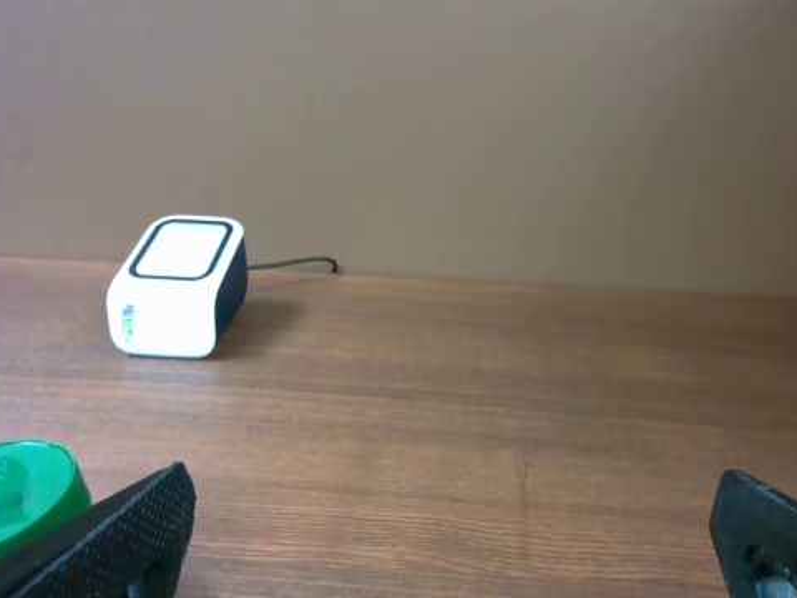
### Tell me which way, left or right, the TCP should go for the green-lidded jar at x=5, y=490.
Left

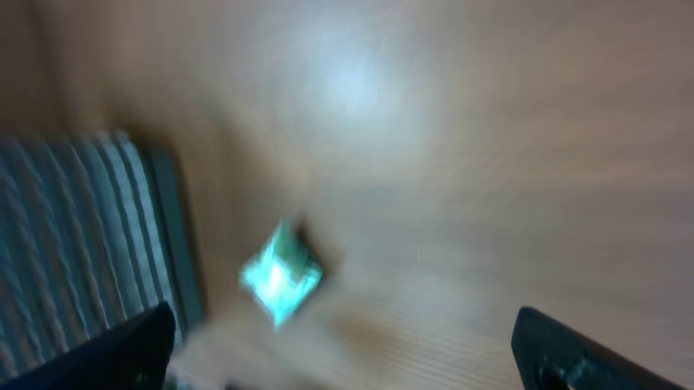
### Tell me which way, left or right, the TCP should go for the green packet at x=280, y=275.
Left

